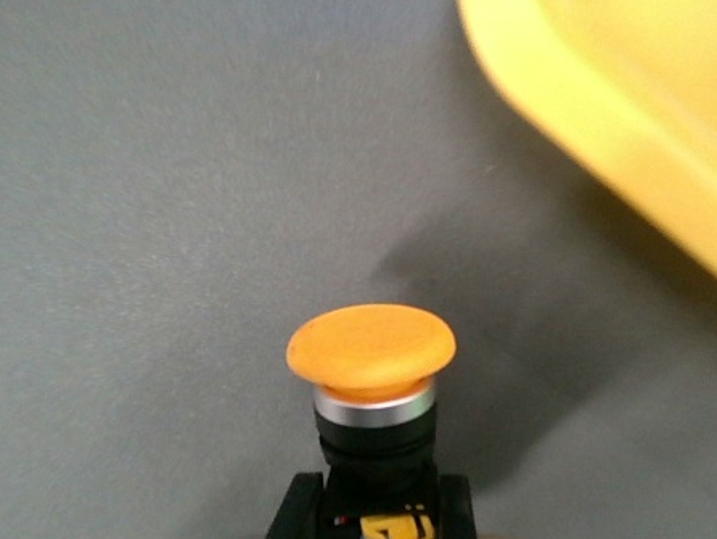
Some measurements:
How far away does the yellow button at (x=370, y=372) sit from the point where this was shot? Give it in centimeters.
13.2 centimeters
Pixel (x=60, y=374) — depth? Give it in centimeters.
19.9 centimeters
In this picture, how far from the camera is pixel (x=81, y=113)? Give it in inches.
6.9 inches
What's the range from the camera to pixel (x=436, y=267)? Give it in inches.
6.9 inches
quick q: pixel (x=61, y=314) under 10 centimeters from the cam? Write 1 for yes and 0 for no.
0
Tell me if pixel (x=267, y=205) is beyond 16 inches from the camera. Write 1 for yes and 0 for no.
0
